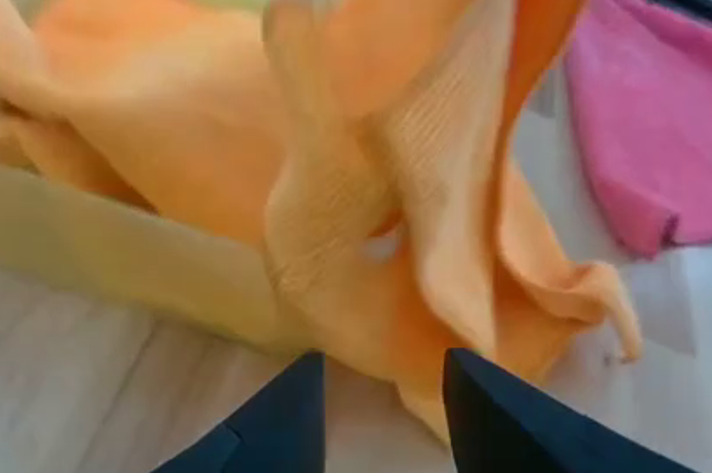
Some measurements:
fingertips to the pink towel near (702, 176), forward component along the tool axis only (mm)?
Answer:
289 mm
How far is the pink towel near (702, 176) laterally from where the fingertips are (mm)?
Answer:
Right 244 mm
